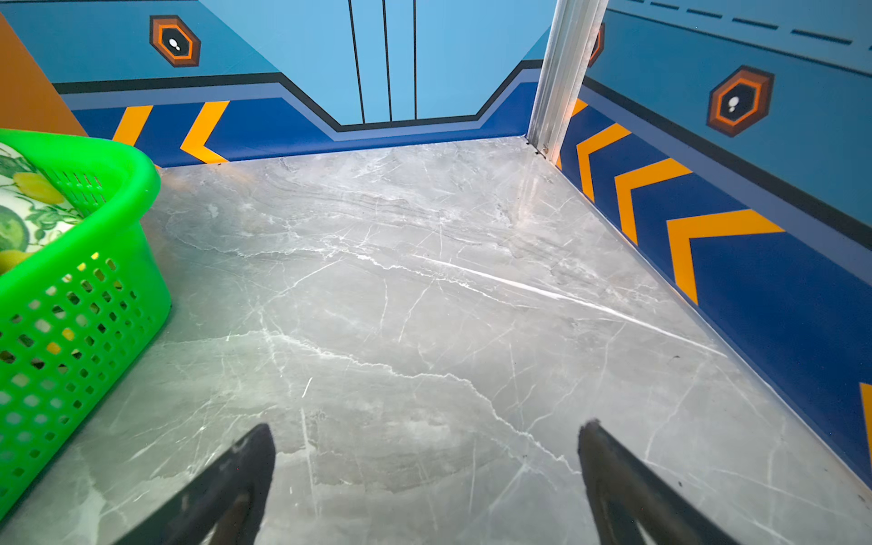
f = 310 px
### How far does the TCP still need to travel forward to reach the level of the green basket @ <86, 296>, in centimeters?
Around 7.2 cm.

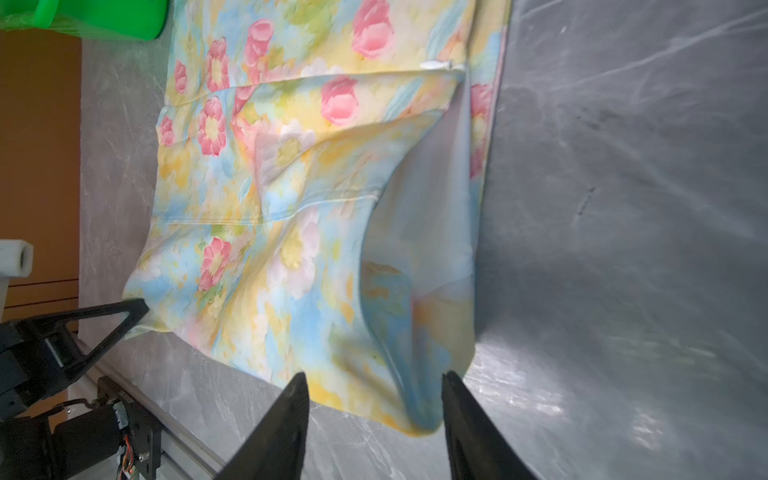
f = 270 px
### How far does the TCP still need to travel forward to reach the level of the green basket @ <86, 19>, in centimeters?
Around 28.2 cm.

